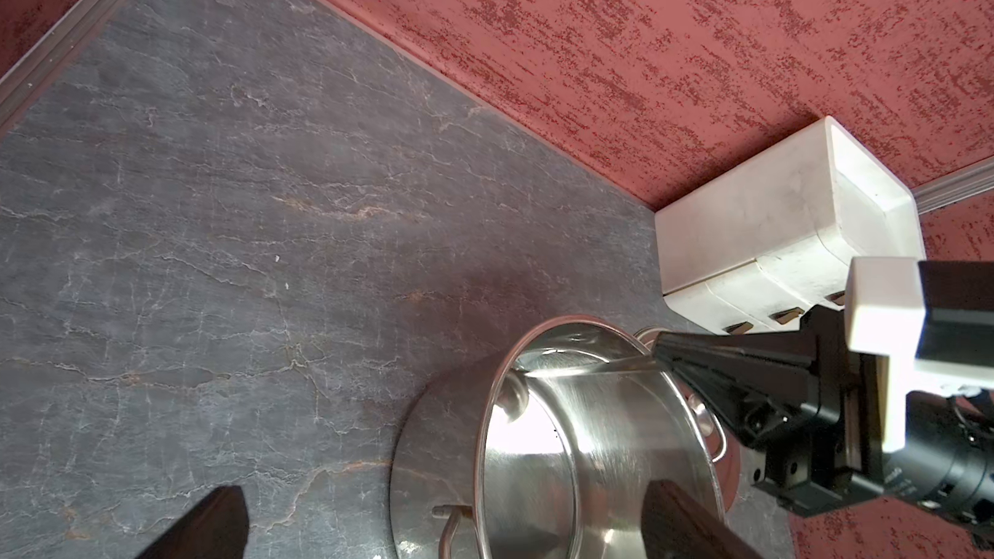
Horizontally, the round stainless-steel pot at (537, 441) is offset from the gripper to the right.
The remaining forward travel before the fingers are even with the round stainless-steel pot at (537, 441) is 29.0 centimetres.
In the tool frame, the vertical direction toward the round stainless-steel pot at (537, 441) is down.
